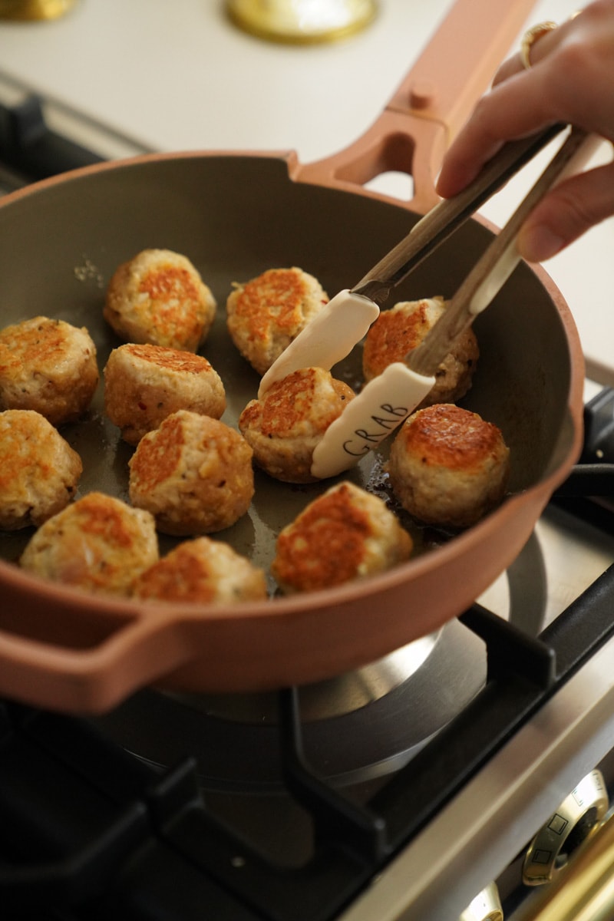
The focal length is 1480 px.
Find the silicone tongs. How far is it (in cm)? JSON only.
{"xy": [452, 323], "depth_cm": 57.7}
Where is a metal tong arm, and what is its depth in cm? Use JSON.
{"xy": [488, 268], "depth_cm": 57.3}
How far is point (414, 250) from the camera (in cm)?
62.0
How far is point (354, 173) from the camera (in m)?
0.725
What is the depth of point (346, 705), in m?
0.599
